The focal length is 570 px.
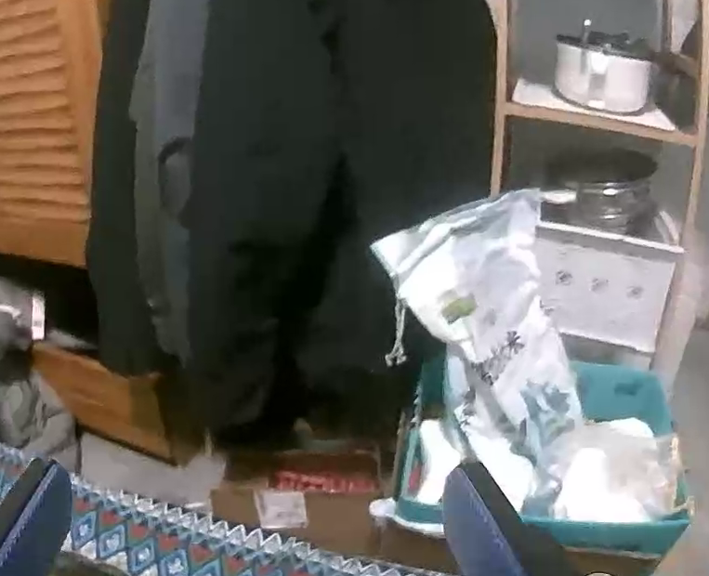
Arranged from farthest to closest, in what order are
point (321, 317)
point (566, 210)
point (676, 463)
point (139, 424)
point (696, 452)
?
point (696, 452) > point (139, 424) > point (566, 210) > point (321, 317) > point (676, 463)

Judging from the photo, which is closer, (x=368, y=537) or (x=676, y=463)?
(x=676, y=463)

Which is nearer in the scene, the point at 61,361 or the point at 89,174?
the point at 89,174

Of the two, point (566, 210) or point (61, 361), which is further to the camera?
point (61, 361)

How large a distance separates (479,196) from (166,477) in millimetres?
772

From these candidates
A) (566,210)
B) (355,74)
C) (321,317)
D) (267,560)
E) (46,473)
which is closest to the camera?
(46,473)

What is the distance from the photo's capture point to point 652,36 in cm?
85.2

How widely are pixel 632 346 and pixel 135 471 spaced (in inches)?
36.47

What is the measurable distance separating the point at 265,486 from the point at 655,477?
0.596 meters

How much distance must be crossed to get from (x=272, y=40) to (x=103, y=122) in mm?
261

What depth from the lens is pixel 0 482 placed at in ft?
1.737

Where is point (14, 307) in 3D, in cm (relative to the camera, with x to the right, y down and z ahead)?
(-66.9, 3.3, 99.4)

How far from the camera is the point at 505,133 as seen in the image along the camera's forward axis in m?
0.755

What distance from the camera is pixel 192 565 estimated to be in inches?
18.84

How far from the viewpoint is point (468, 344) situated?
23.96 inches

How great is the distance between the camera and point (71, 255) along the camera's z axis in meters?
0.864

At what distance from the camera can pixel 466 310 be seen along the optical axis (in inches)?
23.71

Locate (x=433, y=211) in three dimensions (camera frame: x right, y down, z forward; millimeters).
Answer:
(96, -92, 682)

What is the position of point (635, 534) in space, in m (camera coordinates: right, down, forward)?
(0.324, 0.263, 0.542)

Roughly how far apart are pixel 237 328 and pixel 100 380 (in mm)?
481

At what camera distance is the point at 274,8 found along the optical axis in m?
0.565

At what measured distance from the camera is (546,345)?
71.6 cm

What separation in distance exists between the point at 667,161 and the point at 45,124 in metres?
1.028
